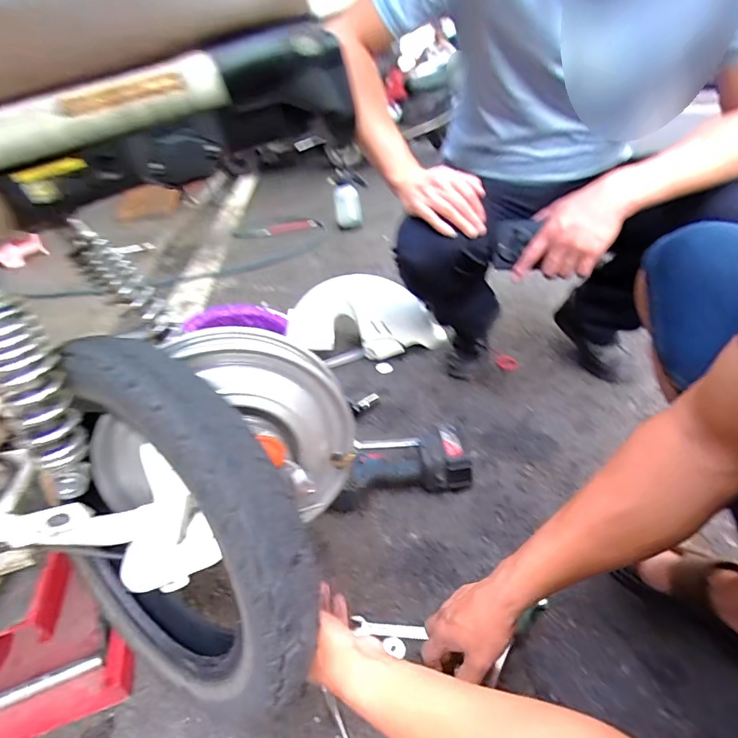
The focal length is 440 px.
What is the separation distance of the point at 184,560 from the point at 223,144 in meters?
0.31

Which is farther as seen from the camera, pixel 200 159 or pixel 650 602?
pixel 650 602

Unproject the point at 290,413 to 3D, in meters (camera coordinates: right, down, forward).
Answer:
(-0.085, 0.048, 0.478)

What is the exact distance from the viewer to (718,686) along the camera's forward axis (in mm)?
495

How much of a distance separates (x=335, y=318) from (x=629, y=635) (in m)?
0.84

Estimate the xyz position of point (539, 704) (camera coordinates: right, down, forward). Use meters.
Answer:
(0.115, 0.225, 0.296)

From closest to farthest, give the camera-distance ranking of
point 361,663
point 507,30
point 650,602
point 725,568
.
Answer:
point 361,663, point 725,568, point 650,602, point 507,30

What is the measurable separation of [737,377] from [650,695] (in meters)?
0.41

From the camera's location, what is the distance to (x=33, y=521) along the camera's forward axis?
381 millimetres

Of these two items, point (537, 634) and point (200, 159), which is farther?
point (537, 634)

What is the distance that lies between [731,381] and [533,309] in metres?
1.18

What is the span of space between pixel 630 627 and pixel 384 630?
310 mm

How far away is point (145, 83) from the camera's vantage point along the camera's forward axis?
0.27m

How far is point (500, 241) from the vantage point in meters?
0.71

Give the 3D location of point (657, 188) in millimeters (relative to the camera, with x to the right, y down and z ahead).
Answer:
(394, -246, 603)

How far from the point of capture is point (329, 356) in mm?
1150

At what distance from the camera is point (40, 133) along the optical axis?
10.59 inches

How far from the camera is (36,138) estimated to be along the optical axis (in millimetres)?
272

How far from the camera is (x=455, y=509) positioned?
74.5cm

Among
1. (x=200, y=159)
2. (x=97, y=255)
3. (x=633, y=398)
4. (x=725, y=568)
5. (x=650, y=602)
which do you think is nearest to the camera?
(x=200, y=159)

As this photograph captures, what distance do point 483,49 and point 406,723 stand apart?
3.318ft

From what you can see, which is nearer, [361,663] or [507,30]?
[361,663]

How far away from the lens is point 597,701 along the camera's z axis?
1.640 ft
